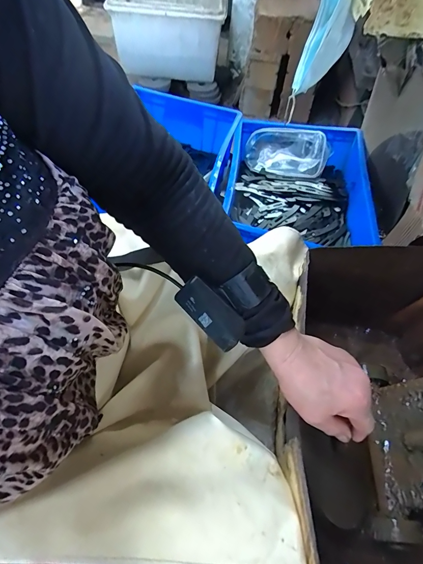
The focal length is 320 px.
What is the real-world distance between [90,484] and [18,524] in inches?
2.37

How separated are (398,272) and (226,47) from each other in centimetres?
241.5

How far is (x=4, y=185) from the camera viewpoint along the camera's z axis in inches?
7.42

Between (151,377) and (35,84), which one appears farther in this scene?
(151,377)

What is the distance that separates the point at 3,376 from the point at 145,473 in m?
0.192

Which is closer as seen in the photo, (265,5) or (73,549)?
(73,549)

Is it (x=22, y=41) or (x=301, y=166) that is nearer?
(x=22, y=41)

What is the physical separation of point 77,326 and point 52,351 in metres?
0.021

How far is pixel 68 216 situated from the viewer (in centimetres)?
20.6

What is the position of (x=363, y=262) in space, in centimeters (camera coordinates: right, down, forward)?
(21.5, -2.7, 46.2)

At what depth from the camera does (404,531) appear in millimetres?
386

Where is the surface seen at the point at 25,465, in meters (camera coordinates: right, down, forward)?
(-0.115, 0.114, 0.191)

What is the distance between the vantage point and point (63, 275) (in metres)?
0.202

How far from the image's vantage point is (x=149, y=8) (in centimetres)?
196.6

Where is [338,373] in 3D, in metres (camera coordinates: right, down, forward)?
(0.124, 0.091, 0.315)

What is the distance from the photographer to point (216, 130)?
2.805 feet

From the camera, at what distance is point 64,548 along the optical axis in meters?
0.269

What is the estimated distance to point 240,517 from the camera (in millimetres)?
296

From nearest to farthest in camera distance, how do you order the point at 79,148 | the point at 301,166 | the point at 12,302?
the point at 12,302 < the point at 79,148 < the point at 301,166

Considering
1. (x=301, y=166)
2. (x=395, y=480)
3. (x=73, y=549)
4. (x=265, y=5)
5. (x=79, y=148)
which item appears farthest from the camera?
(x=265, y=5)

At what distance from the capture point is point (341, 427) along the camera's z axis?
328 mm

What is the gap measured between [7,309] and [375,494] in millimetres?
516

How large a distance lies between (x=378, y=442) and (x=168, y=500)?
323mm
